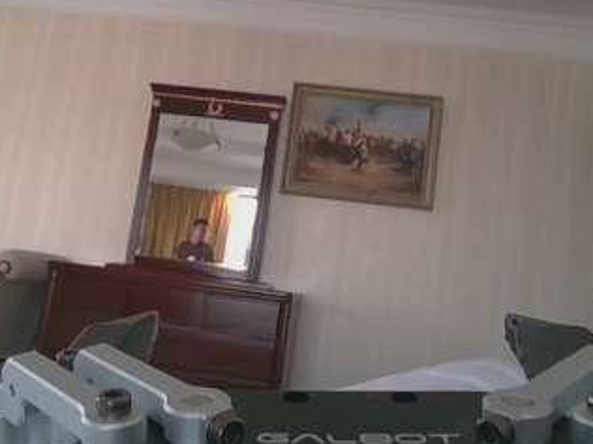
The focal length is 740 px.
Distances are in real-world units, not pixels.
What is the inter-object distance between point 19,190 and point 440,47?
235.6 cm

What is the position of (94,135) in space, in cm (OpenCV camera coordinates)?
(-108.1, -46.6, 392.0)

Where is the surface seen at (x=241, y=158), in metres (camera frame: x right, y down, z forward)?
(-0.286, -0.334, 3.802)

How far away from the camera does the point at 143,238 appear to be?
3807 mm

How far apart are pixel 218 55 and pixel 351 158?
35.97 inches

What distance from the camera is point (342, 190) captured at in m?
3.771

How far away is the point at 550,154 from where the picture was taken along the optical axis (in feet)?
12.132

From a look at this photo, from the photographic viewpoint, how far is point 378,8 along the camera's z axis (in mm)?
3843

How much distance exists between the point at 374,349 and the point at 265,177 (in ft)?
3.340

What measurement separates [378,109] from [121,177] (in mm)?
1396

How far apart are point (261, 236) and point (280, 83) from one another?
821mm

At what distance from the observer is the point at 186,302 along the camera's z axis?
10.940 ft

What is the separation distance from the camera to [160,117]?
12.641ft

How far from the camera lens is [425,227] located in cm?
372.0

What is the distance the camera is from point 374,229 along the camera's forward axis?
12.274 ft

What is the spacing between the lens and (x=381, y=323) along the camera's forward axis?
3.693m

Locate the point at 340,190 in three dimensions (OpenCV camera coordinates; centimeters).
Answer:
(22.5, -16.8, 377.2)

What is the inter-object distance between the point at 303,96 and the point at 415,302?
1.203 metres
